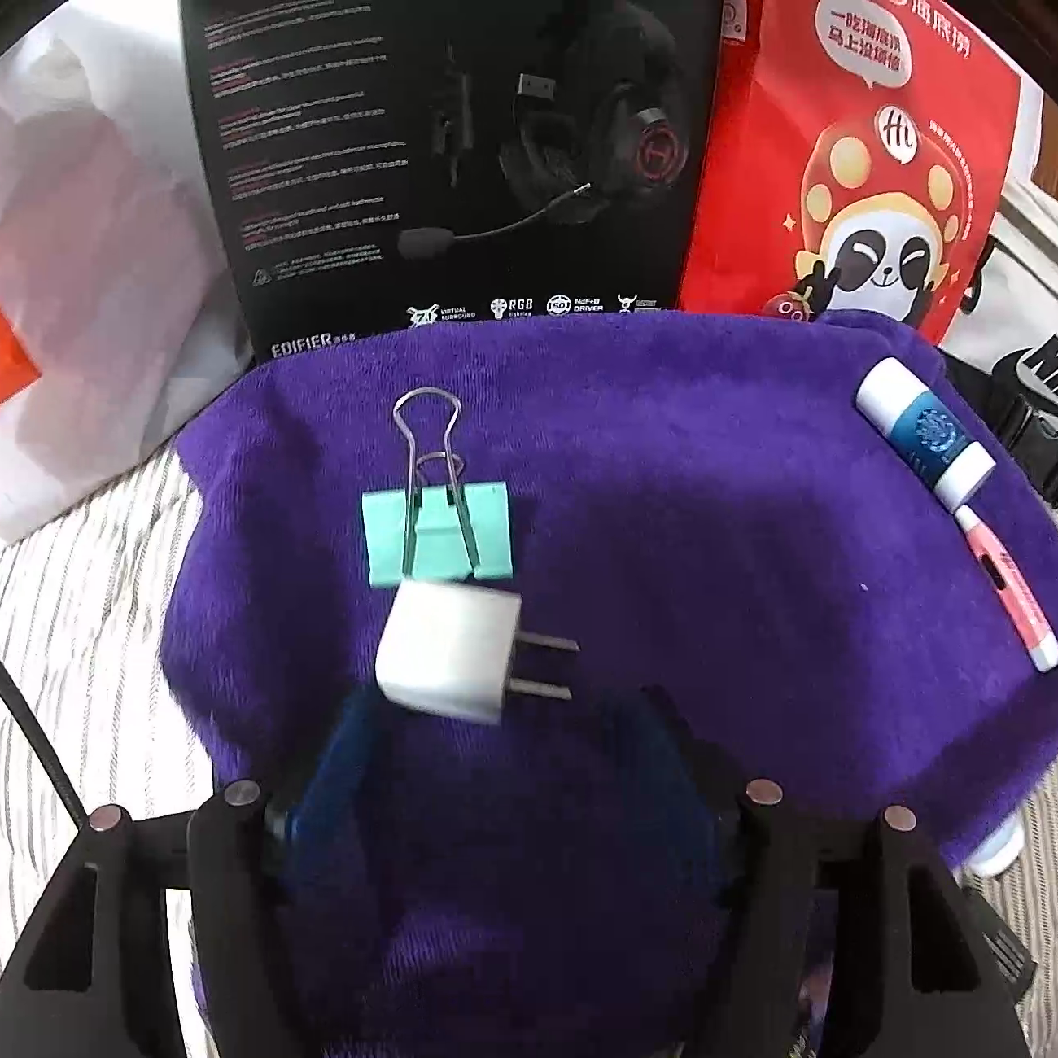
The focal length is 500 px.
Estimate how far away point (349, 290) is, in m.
0.183
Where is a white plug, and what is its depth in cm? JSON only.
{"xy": [449, 637], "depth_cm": 10.7}
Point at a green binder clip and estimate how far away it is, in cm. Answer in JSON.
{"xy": [449, 531], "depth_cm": 13.8}
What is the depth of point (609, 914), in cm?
9.5
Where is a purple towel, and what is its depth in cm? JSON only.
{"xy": [729, 541], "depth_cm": 15.3}
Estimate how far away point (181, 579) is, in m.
0.112
